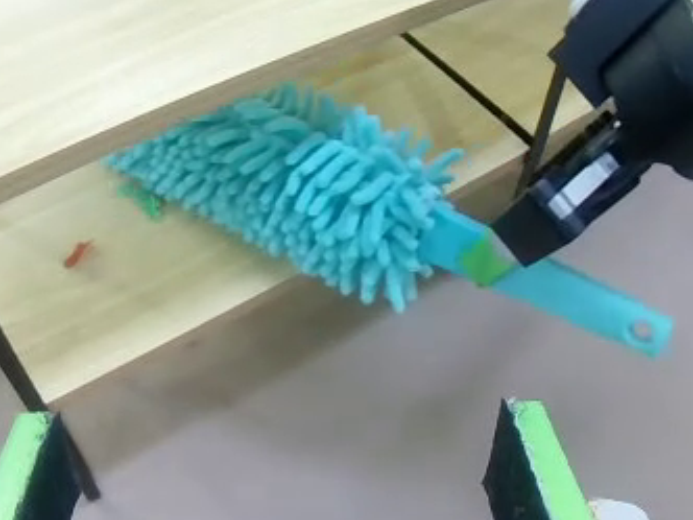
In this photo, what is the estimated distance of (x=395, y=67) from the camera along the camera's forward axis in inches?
24.24

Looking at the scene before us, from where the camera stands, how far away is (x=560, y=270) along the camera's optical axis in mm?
367

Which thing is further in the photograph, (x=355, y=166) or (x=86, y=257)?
(x=86, y=257)

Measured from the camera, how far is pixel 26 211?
0.503 m

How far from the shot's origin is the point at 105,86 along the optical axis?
1.050 feet

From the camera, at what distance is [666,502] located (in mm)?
572

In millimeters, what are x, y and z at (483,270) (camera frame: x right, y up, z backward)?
(71, -6, -388)

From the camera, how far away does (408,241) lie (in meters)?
0.400

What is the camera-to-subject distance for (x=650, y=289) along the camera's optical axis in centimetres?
69.5

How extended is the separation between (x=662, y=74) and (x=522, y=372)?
1.350ft

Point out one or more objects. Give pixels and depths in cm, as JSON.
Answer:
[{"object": "red scrap", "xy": [80, 255], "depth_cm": 48.5}]

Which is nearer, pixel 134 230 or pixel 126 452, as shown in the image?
pixel 134 230

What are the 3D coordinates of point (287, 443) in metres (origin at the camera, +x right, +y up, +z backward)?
(-0.045, -0.146, -0.588)

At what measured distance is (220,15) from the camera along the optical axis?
0.354 metres

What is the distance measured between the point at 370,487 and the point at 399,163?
28.5 cm

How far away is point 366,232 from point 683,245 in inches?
18.62

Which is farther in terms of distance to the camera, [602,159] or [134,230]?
[134,230]

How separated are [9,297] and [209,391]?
201 millimetres
